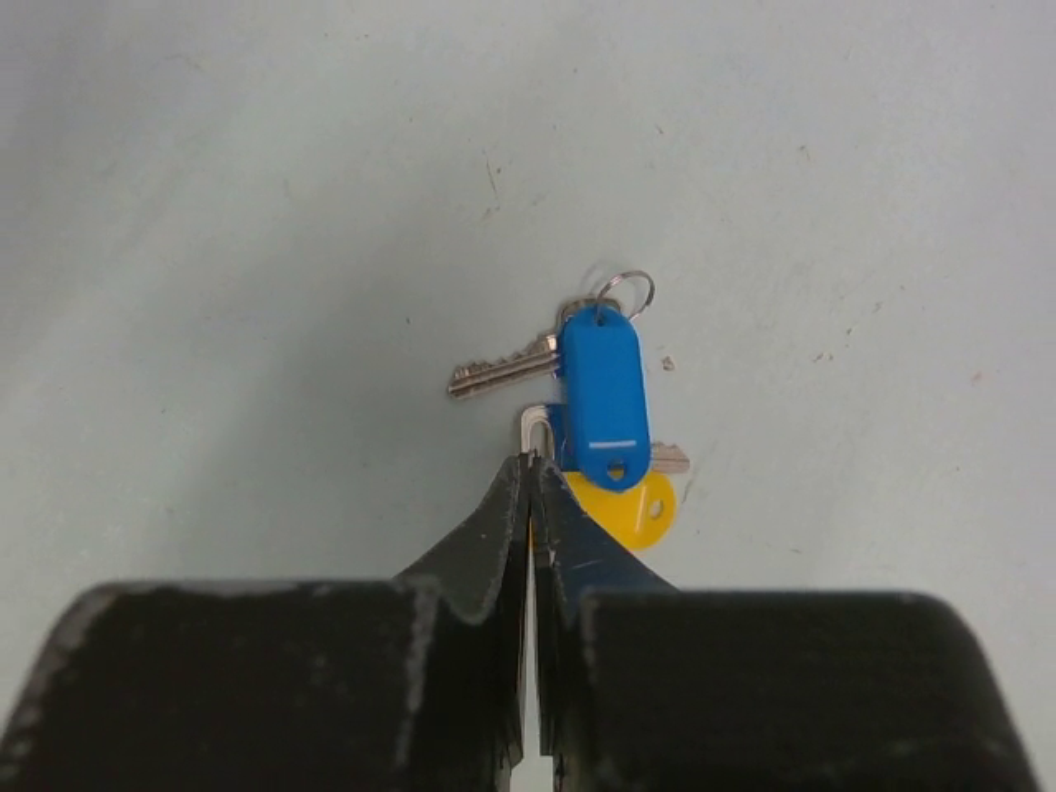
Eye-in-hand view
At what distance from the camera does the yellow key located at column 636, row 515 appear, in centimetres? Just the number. 17
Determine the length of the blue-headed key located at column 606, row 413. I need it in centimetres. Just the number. 5
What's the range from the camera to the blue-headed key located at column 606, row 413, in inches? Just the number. 7
